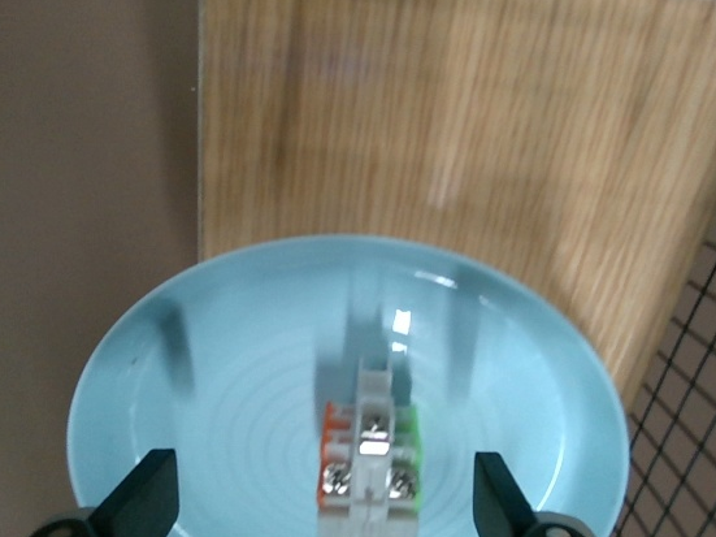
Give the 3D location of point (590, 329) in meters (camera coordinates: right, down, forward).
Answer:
(0.076, 0.020, 0.163)

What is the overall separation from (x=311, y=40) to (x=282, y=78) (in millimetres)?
12

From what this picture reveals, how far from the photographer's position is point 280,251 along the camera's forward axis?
0.448 ft

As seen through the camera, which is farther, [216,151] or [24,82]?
[24,82]

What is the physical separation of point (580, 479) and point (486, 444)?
0.111 ft

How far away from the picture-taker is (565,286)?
158mm

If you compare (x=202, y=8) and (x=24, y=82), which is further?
(x=24, y=82)

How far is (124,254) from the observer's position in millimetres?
324

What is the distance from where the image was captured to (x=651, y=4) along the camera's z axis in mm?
130

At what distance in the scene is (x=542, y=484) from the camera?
17.8 centimetres

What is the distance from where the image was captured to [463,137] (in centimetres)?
14.2

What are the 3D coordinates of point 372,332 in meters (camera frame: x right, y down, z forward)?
(0.004, 0.020, 0.159)

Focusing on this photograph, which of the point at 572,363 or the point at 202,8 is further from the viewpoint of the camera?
the point at 572,363

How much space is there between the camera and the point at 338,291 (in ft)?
0.496

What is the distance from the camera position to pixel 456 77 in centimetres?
13.7

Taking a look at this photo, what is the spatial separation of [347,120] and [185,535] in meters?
0.169

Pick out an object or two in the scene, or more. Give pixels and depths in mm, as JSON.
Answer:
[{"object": "plate", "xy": [134, 350], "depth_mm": 151}, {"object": "button", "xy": [367, 473], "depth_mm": 141}]

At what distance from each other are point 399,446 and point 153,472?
68 mm
